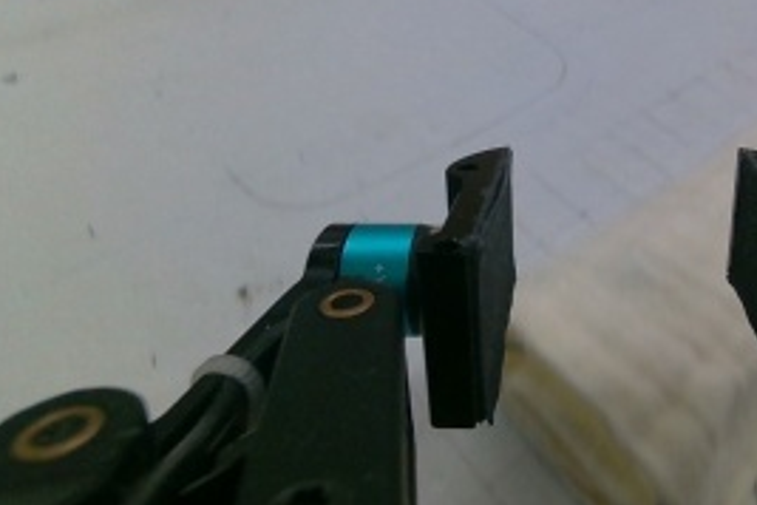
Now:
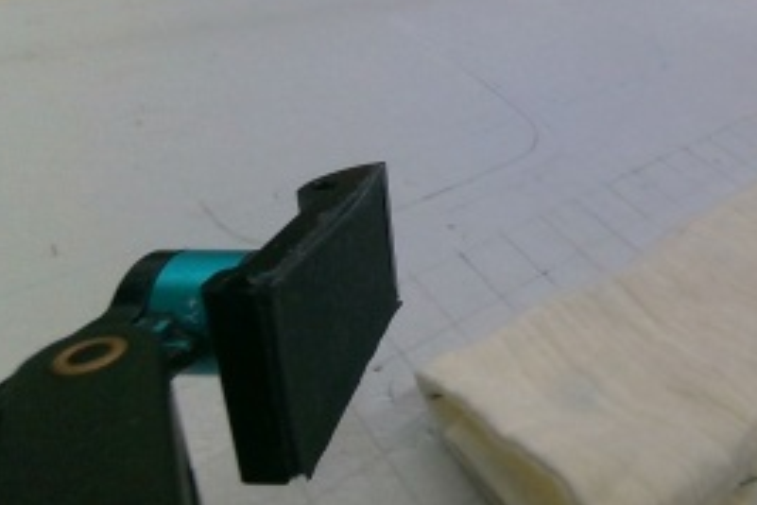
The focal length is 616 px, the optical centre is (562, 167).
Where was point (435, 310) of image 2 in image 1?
hidden
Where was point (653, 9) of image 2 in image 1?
out of view
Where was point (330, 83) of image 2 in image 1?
[346, 31]
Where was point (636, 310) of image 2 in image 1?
[680, 250]
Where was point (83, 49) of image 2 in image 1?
[97, 21]
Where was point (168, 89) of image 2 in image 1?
[184, 54]
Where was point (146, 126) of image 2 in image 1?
[166, 95]
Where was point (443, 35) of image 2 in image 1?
out of view
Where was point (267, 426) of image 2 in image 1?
on the gripper
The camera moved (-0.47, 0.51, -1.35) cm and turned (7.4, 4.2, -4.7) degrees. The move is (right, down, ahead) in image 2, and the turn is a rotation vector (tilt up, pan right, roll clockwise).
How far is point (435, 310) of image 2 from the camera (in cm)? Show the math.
Same point in image 1: hidden, so can't triangulate
Depth ≈ 20.1 cm
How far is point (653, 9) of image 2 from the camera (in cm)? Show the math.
Same point in image 1: out of view, so can't triangulate
Depth ≈ 47.2 cm
